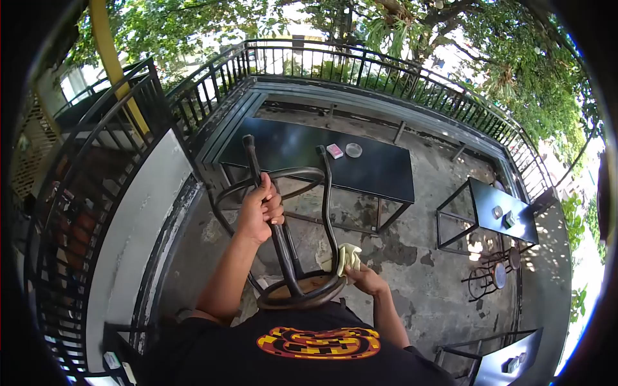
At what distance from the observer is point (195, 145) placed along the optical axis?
1.508 metres

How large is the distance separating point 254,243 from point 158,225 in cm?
134.5

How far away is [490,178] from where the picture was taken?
1.994m

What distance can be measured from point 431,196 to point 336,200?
110.1 cm

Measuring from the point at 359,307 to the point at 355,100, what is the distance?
219.8 centimetres

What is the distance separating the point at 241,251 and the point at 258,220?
7.0 cm

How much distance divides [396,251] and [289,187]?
3.636 ft

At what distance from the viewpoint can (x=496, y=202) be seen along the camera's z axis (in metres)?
1.201

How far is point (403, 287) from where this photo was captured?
1394 millimetres

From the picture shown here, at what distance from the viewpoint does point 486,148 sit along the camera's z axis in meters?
1.769

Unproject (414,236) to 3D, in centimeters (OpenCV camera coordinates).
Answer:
(96.1, 36.9, 163.0)

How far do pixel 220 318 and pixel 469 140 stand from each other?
2.811 m

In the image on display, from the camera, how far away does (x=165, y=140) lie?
104.7 centimetres

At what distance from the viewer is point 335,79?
6.905 ft

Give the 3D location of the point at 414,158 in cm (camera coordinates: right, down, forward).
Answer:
(126.9, -46.6, 214.1)

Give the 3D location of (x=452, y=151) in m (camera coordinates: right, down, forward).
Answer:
(2.111, -0.673, 2.332)

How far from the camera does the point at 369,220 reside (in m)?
1.685

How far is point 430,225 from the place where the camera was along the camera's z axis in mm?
1718
